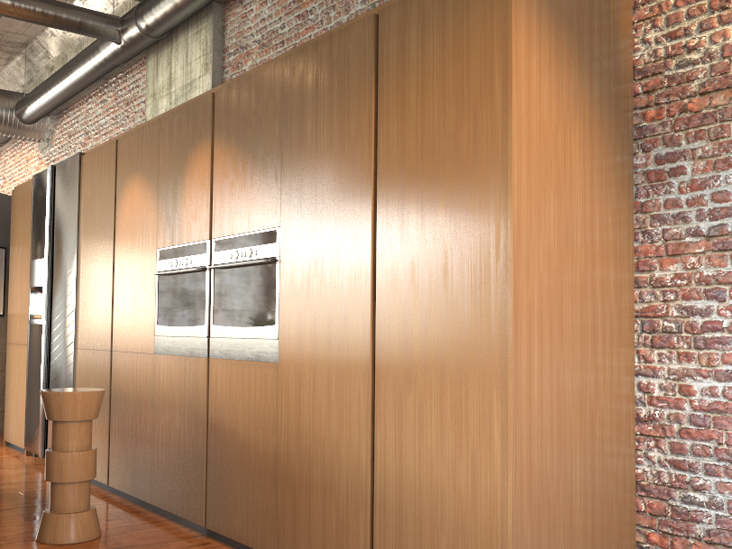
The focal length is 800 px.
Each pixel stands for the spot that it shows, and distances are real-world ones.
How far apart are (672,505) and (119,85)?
25.8ft

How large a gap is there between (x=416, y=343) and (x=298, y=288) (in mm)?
1038

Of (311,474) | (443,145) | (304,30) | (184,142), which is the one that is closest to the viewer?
(443,145)

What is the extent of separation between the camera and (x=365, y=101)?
4.10m

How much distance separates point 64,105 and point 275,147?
706cm

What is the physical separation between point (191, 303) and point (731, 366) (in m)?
3.52

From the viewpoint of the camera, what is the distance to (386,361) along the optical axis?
3.86 meters

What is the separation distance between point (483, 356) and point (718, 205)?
127cm

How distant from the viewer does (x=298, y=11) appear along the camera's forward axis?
636cm

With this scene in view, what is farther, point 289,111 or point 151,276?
point 151,276

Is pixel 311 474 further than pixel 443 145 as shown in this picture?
Yes

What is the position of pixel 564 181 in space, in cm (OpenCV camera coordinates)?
(87, -41, 350)

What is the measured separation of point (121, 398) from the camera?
256 inches

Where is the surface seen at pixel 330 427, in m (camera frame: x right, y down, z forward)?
(-0.19, 0.81, 4.20)

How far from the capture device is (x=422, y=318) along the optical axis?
12.1 feet

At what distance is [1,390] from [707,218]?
9422mm

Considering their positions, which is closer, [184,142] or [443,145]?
[443,145]

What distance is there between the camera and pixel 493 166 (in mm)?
3372

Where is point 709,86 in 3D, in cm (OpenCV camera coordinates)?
(154, -84, 360)

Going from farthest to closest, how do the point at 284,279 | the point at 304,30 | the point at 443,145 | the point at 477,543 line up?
the point at 304,30 → the point at 284,279 → the point at 443,145 → the point at 477,543

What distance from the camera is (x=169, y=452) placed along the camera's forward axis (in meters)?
5.74

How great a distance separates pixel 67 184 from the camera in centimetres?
780

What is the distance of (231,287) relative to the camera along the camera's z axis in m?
5.13
